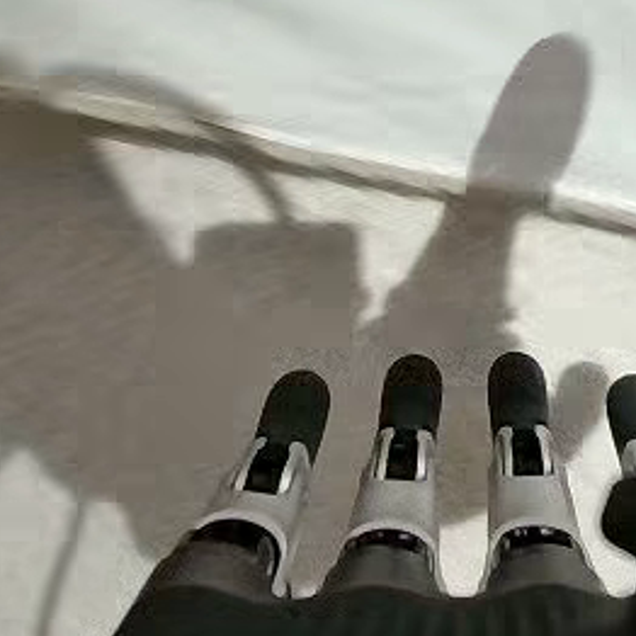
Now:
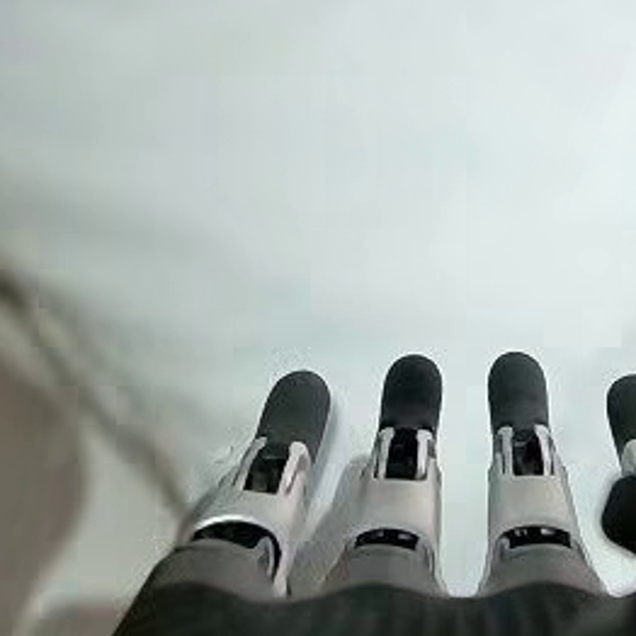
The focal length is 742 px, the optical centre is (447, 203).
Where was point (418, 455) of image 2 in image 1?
on the gripper
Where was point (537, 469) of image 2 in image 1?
on the gripper
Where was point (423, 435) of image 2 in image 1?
on the gripper
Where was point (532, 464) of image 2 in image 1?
on the gripper
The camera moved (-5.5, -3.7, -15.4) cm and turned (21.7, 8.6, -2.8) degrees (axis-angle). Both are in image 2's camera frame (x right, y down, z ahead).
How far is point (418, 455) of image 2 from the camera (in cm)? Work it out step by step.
In image 1: it moves with the camera, so can't triangulate
Depth by eye ≈ 10.7 cm
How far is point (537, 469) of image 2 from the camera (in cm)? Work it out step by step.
In image 1: it moves with the camera, so can't triangulate
Depth by eye ≈ 10.2 cm
